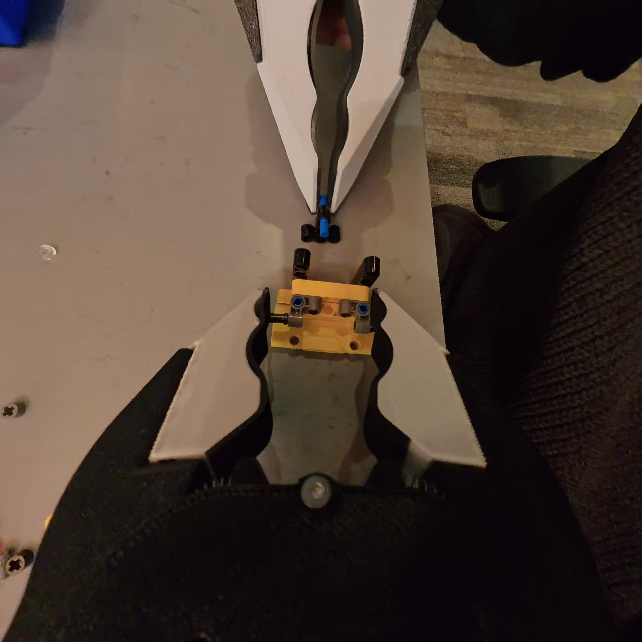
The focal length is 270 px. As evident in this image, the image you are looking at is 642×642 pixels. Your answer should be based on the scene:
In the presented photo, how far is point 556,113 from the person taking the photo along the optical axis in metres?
1.264

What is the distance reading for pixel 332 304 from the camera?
0.138 meters

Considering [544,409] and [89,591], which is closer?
[89,591]

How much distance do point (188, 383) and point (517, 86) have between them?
191.0 cm

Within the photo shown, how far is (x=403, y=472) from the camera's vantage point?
68 mm

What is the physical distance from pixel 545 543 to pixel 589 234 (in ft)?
0.488

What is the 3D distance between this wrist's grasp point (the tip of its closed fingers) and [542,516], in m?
0.121

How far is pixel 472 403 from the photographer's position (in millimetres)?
75

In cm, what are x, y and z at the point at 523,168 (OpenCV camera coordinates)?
(23.0, -17.4, 30.6)

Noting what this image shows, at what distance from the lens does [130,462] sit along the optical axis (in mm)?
60

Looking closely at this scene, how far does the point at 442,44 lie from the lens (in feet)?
4.210

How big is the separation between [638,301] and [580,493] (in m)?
0.096

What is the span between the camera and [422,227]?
17.5cm

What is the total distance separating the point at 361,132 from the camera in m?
0.126

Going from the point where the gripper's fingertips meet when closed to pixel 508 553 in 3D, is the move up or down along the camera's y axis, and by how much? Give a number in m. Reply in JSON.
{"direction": "down", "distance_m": 0.053}

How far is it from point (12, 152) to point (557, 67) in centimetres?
40.6

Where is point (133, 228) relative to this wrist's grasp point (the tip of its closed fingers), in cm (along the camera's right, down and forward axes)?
(-10.7, -3.8, 0.1)

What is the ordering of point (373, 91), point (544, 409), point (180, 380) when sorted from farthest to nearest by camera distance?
1. point (544, 409)
2. point (373, 91)
3. point (180, 380)

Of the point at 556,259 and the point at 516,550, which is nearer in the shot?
the point at 516,550

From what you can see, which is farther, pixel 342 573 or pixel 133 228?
pixel 133 228

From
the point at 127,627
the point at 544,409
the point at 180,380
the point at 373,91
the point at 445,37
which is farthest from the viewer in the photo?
the point at 445,37

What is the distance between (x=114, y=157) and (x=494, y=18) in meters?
0.287

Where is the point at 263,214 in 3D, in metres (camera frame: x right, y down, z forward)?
(-0.035, -0.065, 0.165)

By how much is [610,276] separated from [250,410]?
16.7 centimetres

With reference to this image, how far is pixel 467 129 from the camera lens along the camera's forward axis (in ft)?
3.858

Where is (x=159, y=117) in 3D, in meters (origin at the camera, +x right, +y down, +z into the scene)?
(-0.103, -0.130, 0.172)

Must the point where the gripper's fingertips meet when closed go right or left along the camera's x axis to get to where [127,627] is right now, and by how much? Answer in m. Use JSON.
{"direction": "left", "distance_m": 0.027}
